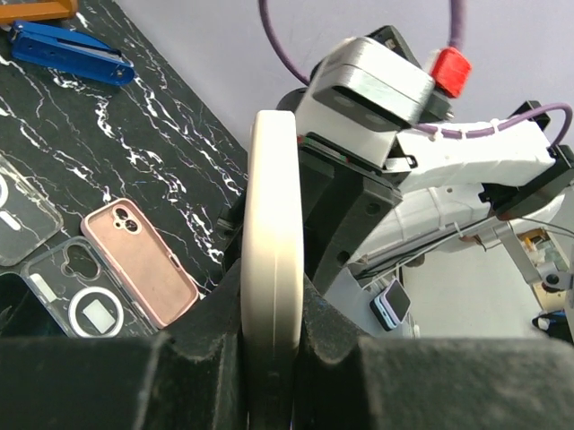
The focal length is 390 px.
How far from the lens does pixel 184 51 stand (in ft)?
2.316

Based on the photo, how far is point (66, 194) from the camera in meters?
0.405

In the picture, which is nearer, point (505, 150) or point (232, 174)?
point (505, 150)

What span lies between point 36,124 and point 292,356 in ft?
1.482

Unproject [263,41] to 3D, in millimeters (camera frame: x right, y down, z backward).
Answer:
(-42, -304, -678)

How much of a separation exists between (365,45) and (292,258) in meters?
0.120

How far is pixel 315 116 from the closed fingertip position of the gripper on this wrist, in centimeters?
9.0

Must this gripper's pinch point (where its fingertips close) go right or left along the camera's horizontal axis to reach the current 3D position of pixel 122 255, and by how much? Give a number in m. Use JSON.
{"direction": "left", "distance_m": 0.175}

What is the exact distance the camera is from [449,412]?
3.0 centimetres

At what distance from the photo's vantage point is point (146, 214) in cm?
48.3

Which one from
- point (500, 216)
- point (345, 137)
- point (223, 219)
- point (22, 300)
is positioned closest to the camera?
point (345, 137)

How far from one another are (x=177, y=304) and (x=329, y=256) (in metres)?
0.295

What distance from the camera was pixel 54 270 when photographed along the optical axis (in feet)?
1.172

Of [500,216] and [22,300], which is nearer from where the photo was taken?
[22,300]

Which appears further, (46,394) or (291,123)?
(291,123)

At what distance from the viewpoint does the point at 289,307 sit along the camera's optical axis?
0.077 meters

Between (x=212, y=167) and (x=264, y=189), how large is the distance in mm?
575

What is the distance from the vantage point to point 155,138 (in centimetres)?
56.2

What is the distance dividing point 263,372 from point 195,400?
0.033 m

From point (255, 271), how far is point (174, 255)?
42.8 centimetres

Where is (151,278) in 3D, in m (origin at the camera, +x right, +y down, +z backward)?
(-0.156, 0.073, -0.439)

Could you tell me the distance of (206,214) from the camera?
1.893 feet

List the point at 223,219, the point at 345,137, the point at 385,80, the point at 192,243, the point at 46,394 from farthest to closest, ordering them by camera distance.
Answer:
the point at 192,243, the point at 223,219, the point at 345,137, the point at 385,80, the point at 46,394

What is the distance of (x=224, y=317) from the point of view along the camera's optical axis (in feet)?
0.284

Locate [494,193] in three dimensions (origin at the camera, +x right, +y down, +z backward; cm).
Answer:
(24.7, -2.5, -46.7)

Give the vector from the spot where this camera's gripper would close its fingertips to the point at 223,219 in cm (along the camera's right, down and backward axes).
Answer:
(-3.5, -1.6, -10.9)

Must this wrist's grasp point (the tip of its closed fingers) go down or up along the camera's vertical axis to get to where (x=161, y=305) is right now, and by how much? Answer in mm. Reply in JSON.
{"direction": "down", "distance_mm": 84}
